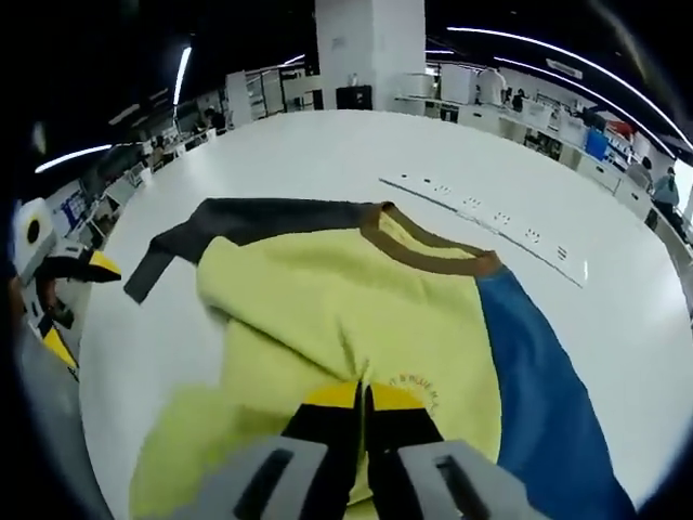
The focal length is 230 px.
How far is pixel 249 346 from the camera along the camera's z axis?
14.0 cm

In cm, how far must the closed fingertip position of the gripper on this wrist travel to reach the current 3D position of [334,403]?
4.8

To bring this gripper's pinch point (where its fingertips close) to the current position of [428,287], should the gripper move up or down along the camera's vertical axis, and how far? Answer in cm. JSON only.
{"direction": "up", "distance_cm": 4.8}

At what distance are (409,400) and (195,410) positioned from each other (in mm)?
136

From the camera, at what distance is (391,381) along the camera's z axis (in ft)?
0.396

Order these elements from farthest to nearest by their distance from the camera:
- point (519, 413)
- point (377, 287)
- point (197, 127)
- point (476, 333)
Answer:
point (197, 127)
point (377, 287)
point (476, 333)
point (519, 413)

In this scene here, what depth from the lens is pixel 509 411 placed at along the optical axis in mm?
97

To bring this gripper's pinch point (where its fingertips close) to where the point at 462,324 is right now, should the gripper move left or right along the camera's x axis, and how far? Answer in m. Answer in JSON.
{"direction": "right", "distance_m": 0.059}

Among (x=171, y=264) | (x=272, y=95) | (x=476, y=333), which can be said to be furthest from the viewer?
(x=272, y=95)

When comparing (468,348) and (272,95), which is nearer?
(468,348)

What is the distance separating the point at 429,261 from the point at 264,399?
0.508 feet

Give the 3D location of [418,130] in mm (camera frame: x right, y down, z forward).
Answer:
(172, -420, 540)

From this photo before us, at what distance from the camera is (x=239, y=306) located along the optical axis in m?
0.152

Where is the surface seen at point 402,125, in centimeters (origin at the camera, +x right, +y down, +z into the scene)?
(13.7, -47.7, 59.0)

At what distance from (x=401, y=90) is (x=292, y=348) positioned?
2.693m

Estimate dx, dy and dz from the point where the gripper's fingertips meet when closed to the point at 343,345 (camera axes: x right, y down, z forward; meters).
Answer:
(-0.020, -0.013, 0.011)

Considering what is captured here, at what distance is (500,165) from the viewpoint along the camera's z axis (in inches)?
14.25

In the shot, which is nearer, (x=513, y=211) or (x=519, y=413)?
(x=519, y=413)

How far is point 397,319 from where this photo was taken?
0.149 meters

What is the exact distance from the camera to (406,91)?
5.794ft

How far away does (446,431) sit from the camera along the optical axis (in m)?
0.096

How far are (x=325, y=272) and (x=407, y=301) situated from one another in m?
0.070

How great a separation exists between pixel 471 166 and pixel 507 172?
78 mm

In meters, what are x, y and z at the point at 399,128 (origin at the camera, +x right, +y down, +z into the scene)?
(0.118, -0.433, 0.554)

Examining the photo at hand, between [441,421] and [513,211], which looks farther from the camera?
[513,211]

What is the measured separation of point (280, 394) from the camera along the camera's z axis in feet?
0.369

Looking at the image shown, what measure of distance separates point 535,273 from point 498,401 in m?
0.134
